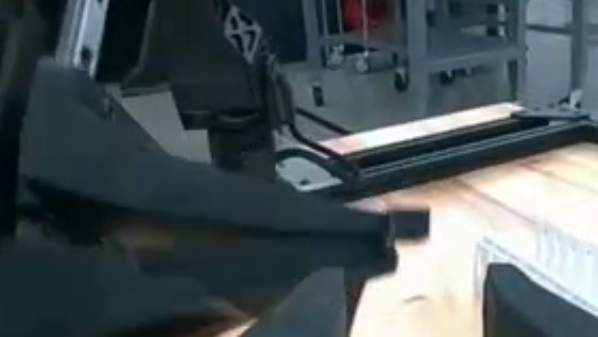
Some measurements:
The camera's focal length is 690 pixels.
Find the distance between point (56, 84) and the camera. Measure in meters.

0.151 m

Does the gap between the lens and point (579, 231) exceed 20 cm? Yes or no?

yes

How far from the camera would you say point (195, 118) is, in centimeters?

54.9 cm

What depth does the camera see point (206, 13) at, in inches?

19.6 in

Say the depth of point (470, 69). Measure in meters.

3.508 m

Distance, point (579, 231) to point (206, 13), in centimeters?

32.1 cm

